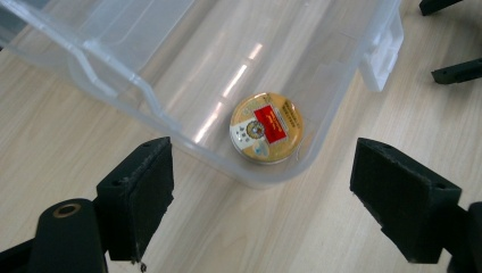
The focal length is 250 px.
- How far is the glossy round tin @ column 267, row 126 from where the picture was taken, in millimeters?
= 236
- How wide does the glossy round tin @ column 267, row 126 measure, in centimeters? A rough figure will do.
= 7
